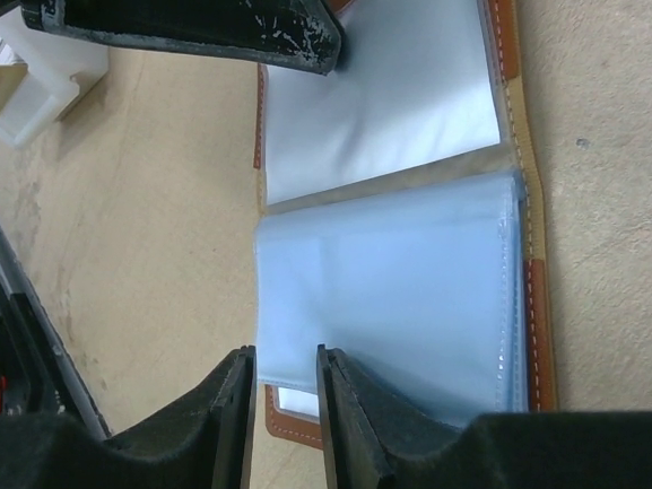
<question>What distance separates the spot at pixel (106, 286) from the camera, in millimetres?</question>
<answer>Approx. 300 mm</answer>
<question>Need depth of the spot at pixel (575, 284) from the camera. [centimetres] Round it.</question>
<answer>Approx. 12 cm</answer>
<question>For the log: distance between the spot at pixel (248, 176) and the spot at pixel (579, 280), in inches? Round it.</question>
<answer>Approx. 5 in</answer>
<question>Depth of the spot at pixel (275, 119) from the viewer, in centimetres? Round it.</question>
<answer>Approx. 19 cm</answer>
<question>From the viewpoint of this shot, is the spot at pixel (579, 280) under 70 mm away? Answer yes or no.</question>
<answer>No</answer>
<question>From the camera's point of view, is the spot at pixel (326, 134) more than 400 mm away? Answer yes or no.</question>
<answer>No</answer>
